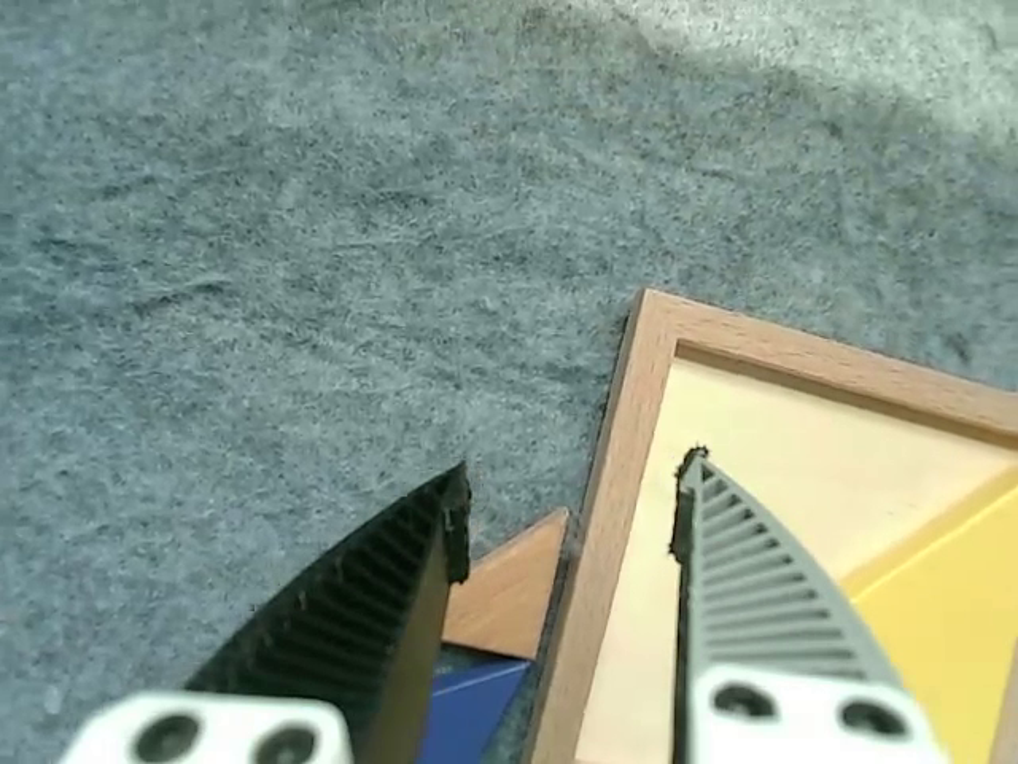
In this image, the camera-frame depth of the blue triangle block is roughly 6 inches.
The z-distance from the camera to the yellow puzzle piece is 7 inches.
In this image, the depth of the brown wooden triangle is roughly 6 inches.
